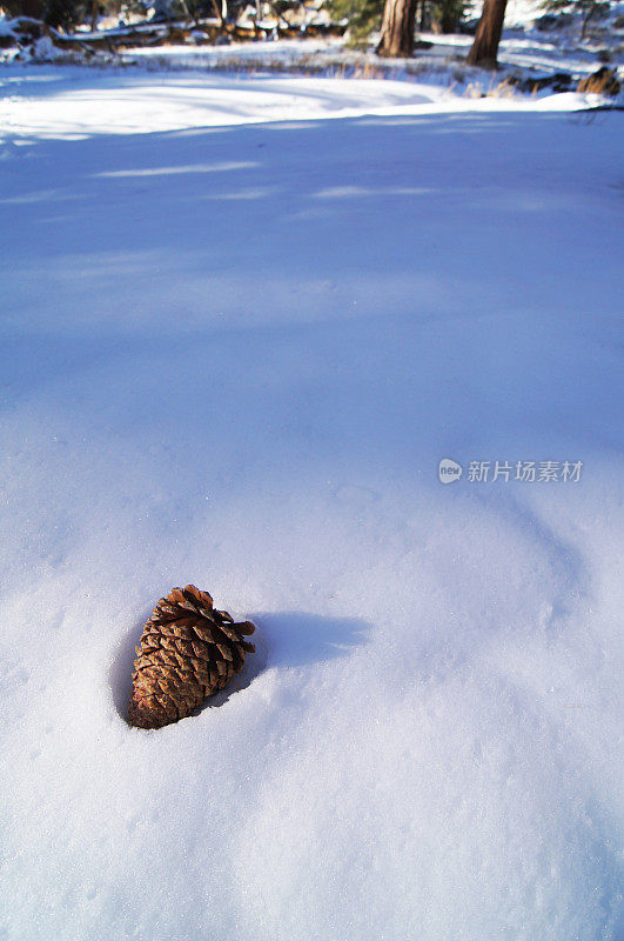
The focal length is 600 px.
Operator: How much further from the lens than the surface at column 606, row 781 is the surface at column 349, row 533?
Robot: About 0.115 m.
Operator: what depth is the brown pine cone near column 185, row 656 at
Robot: Looks like 0.379 m.
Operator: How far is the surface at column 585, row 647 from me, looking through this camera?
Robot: Roughly 0.404 m from the viewpoint.
